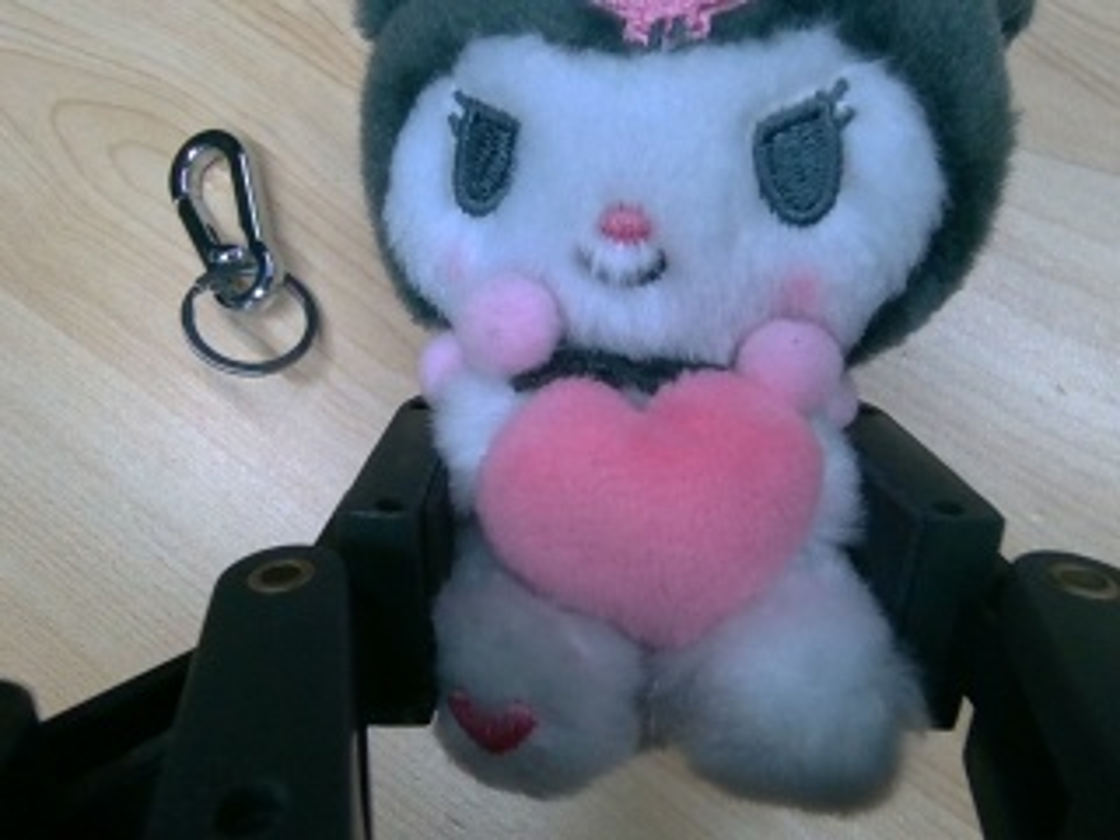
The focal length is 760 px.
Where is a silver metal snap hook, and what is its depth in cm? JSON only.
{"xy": [246, 274], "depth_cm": 17.9}
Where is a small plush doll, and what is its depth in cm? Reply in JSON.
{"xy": [684, 180], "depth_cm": 7.3}
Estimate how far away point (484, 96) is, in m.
0.07
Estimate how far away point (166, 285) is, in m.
0.19
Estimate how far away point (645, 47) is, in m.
0.07
